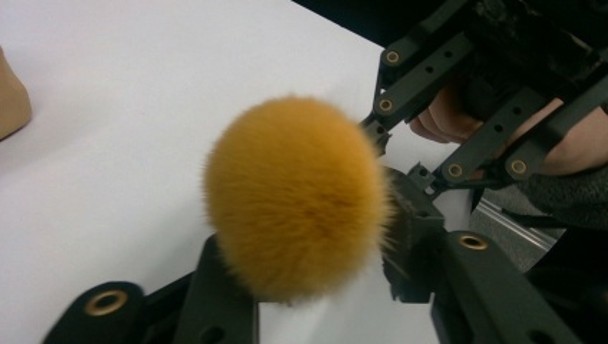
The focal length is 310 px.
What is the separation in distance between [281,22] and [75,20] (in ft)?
0.79

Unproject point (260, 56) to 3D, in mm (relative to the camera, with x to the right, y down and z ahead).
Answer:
(-51, -133, 358)

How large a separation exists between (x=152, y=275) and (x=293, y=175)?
0.498ft

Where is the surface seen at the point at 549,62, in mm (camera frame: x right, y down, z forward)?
(96, -43, 120)

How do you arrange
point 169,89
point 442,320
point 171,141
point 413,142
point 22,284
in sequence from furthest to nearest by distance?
point 413,142 → point 169,89 → point 171,141 → point 22,284 → point 442,320

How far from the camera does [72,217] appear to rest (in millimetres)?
183

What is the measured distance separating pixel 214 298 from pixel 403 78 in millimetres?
118

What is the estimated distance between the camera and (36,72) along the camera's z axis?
0.818ft

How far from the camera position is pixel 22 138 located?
0.680 feet

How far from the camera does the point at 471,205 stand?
0.29 meters

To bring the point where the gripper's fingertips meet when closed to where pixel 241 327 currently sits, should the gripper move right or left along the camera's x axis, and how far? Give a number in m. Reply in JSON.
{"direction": "left", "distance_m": 0.020}

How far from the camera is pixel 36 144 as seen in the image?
0.681 ft

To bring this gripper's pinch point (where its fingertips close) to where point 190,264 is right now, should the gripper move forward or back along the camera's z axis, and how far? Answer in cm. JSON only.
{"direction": "forward", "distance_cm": 7.0}

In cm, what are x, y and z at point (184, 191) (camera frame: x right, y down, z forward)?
(-8.3, 1.3, 21.5)

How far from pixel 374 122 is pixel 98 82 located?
9.66 inches

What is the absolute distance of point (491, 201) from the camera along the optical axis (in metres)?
1.41

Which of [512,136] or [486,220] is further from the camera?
[486,220]

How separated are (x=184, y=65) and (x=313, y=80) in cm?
13.7

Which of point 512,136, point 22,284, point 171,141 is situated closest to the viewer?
point 512,136

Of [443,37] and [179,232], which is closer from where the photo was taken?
[443,37]

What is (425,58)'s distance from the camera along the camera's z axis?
5.60 inches

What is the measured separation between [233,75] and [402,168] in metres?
0.19

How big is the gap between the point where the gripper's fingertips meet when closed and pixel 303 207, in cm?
5.7

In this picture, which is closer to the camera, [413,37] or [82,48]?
[413,37]

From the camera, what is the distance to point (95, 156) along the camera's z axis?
0.21 metres

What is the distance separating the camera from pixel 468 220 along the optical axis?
0.896 ft

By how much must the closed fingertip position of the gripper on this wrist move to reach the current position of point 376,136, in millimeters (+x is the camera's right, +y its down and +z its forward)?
(22, -23, 23)
